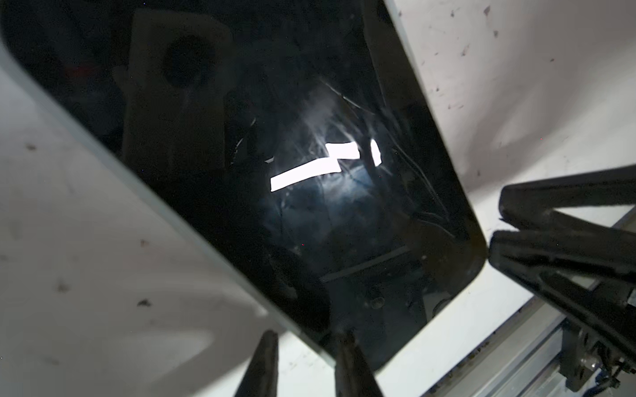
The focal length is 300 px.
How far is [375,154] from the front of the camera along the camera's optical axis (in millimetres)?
89

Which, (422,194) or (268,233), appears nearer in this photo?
(268,233)

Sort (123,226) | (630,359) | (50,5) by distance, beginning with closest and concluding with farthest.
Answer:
(50,5) → (123,226) → (630,359)

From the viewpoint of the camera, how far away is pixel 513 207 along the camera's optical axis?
0.376 feet

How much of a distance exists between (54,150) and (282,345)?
0.287ft

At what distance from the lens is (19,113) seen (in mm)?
56

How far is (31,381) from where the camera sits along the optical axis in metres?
0.074

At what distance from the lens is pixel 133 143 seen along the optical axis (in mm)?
61

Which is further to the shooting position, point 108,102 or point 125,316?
point 125,316

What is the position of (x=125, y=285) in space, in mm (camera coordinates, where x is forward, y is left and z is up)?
(78, 50, -21)

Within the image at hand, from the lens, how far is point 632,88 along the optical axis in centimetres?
17.9

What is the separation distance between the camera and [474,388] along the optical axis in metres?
0.193

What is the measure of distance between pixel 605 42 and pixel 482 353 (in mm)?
171

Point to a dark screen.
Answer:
(226, 121)

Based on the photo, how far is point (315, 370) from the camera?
0.400ft

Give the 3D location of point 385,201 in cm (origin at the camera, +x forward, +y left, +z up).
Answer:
(9.7, -2.1, -0.1)

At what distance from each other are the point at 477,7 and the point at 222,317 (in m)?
0.130
